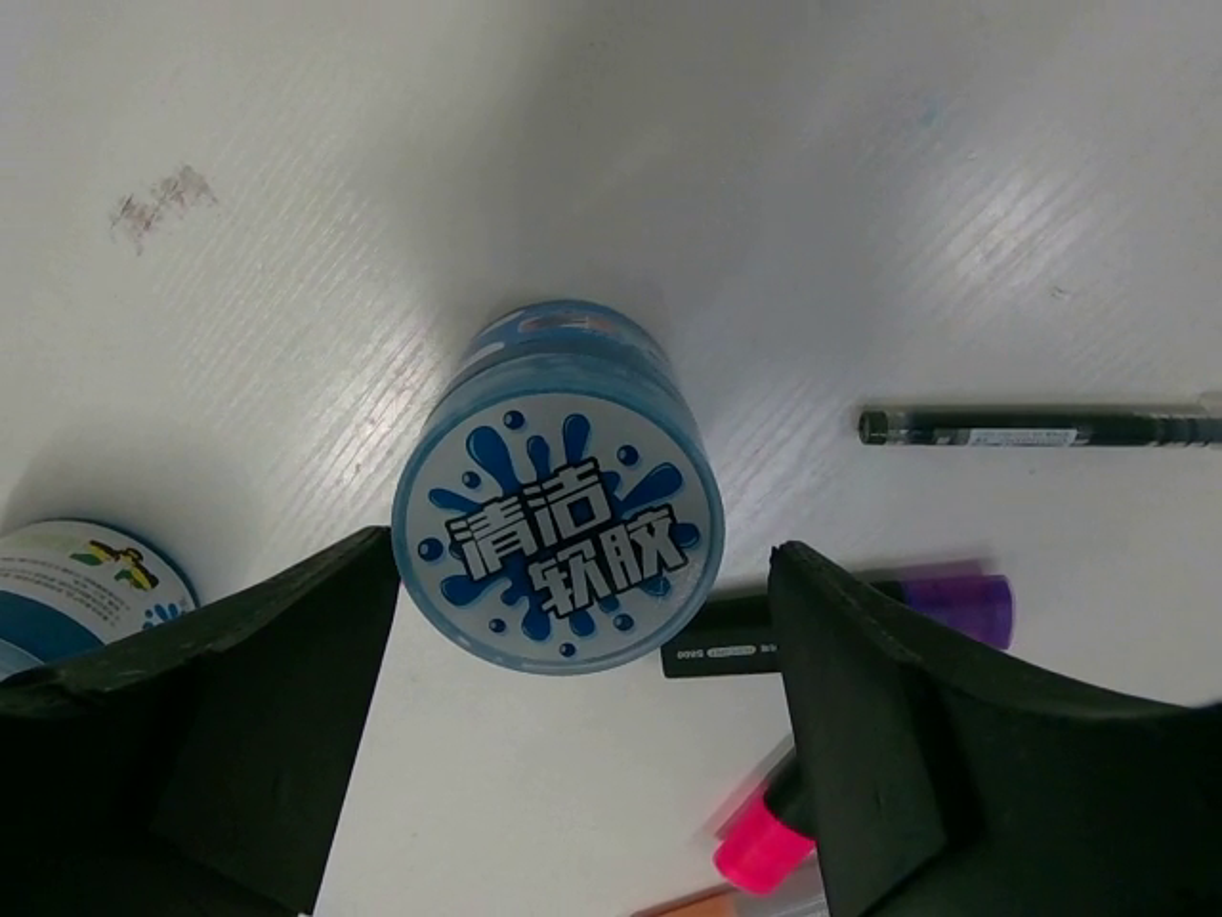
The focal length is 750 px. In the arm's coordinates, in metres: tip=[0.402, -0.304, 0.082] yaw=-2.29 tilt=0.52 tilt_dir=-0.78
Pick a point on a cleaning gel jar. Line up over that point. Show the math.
Cleaning gel jar: pixel (562, 526)
Spot straight below the gripper: (580, 549)
Error right in the image ≈ -0.004 m
Error up in the image ≈ 0.007 m
Image right, in the arm's axes = (cos(yaw), sin(yaw)) = (cos(-2.29), sin(-2.29)) = (-0.659, -0.752)
Image up, in the arm's axes = (-sin(yaw), cos(yaw)) = (0.752, -0.659)
Move = error right × image right + error up × image up = -0.004 × (-0.659, -0.752) + 0.007 × (0.752, -0.659) = (0.008, -0.002) m
Goal = tip + move = (0.402, -0.304) + (0.008, -0.002) = (0.410, -0.306) m
Distance to move = √(0.008² + (-0.002)²) = 0.008 m
Lined up before the move (within 0.02 m)? 0.008 < 0.02, so yes
